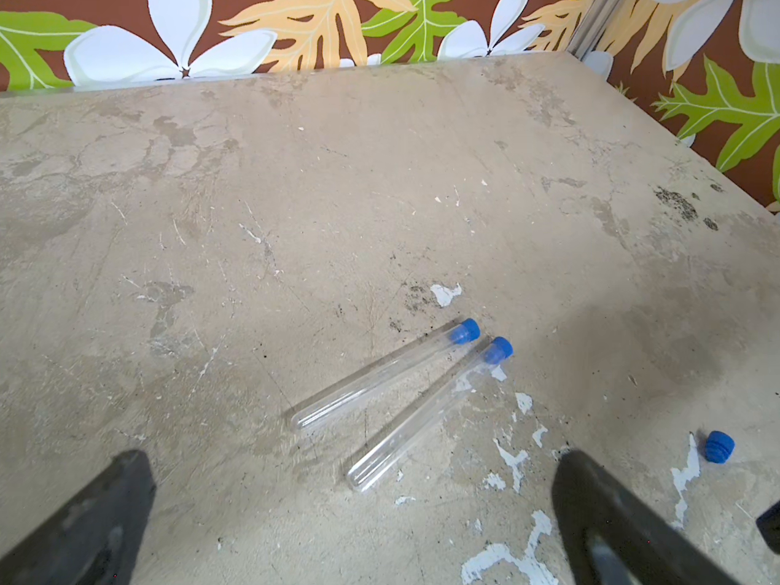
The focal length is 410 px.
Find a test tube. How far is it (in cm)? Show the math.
Pixel: (424, 419)
Edge pixels: (352, 486), (506, 340)
Size in the image = sqrt((506 - 352)^2 + (486 - 340)^2) = 212 px
Actual size ≈ 15.5 cm
Distance from the camera = focal length * actual size / size in the image = 410 * 15.5 / 212 = 30.0 cm
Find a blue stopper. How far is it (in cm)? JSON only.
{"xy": [718, 447], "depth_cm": 31.4}
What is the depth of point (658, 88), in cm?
71.8
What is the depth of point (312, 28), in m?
0.527
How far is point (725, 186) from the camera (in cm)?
58.6
